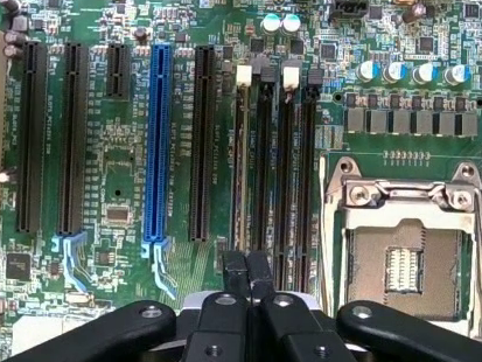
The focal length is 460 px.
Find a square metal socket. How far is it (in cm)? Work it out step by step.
Position in the image: (406, 252)
Edge pixels: (343, 242), (472, 247)
Apparent size = √((472 − 343)² + (247 − 242)²) = 129 px
True size ≈ 6.0 cm
Depth = focal length × true size / apparent size = 460 × 6.0 / 129 = 21.4 cm
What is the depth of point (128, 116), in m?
0.221
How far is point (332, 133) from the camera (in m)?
0.216
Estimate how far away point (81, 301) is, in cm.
21.9
